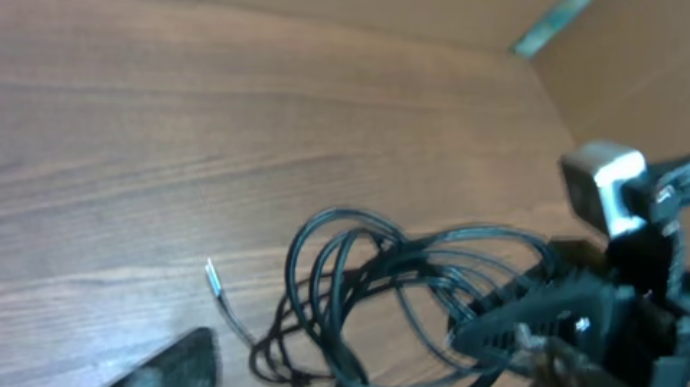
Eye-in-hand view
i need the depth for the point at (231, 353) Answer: Approximately 458 mm.
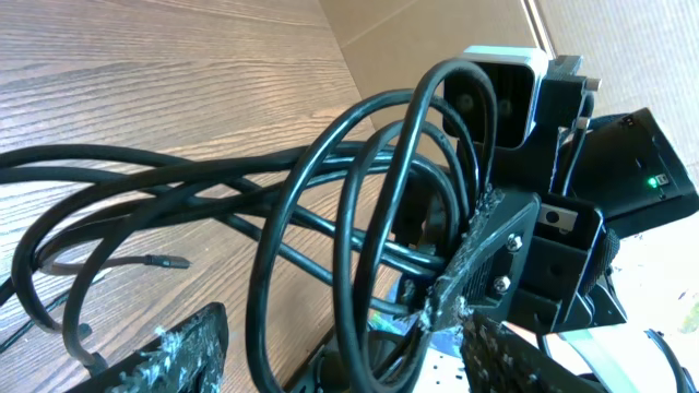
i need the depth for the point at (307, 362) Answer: Approximately 545 mm.
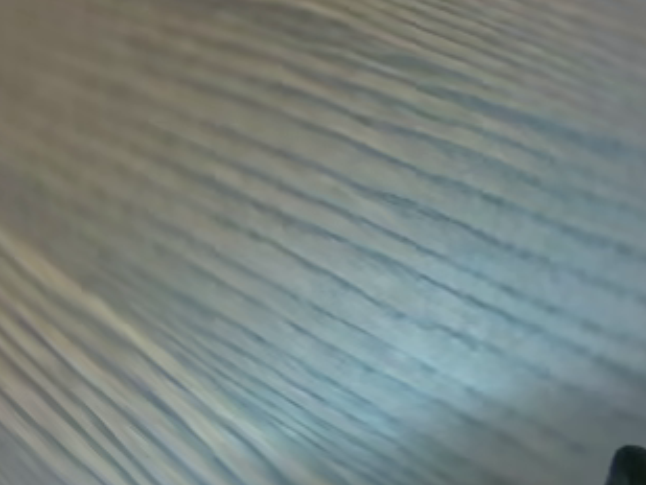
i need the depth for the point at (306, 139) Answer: Approximately 217 mm.
